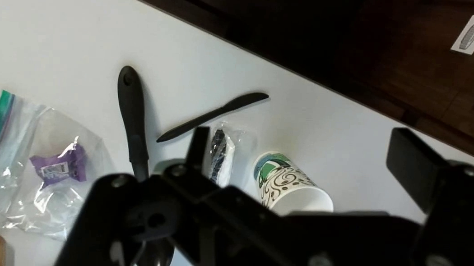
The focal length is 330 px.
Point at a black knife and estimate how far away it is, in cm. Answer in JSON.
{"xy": [215, 114], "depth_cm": 45.0}
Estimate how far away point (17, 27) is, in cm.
36.1
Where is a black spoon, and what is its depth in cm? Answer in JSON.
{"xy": [132, 112], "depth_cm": 40.0}
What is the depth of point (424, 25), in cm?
96.6
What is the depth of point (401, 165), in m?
0.148
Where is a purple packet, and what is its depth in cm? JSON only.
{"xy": [62, 168], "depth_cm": 41.4}
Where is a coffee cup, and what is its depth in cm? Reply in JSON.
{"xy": [282, 179], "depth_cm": 42.0}
